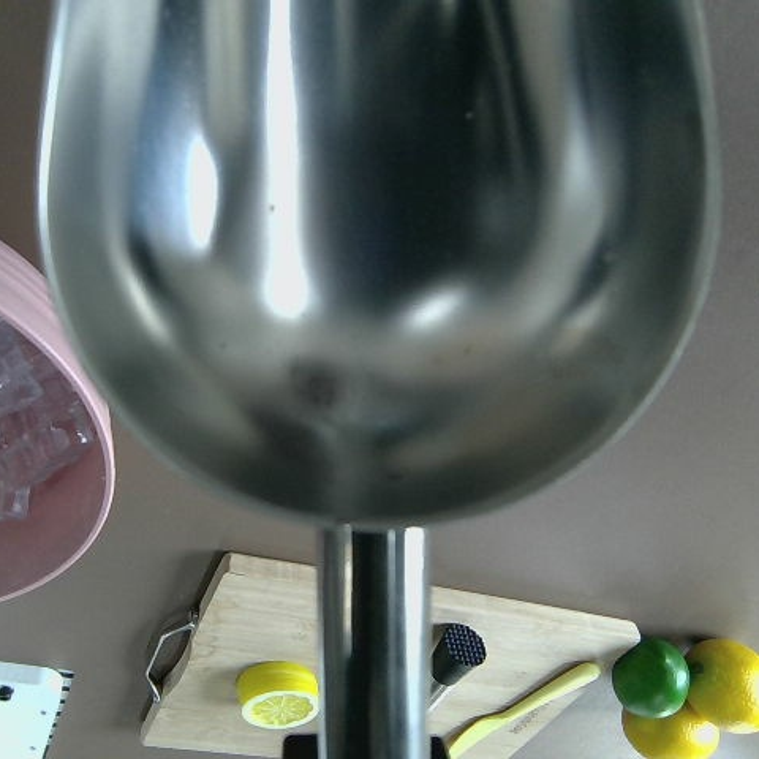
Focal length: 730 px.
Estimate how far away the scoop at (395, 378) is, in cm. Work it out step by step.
True span ≈ 10.9 cm
Opposite edges: (95, 378), (661, 378)
Span in the image = 661 - 95 = 566 px
Distance from the camera = focal length × true span / span in the image = 730 × 10.9 / 566 = 14.1 cm
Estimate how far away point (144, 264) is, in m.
0.143
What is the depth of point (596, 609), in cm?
54.9
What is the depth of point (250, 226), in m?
0.156
